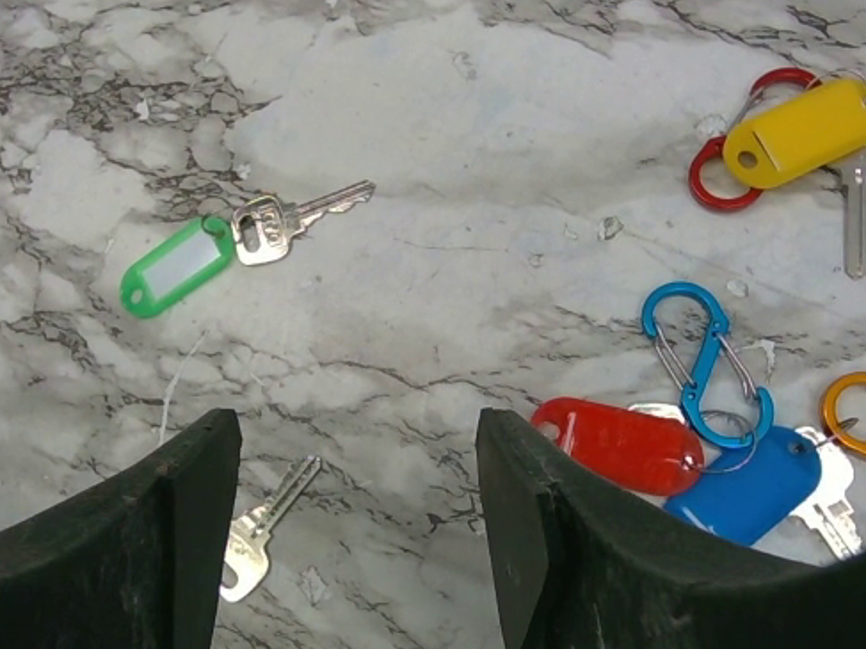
To be in line with the blue-tagged key at x=751, y=488, the fingertips should slide 11 cm to the right.
The gap between the jaw tips and the yellow-tagged key at x=838, y=118 is about 17 cm.
The fingertips would draw even with the green-tagged key at x=201, y=248 after a forward move of 11 cm.
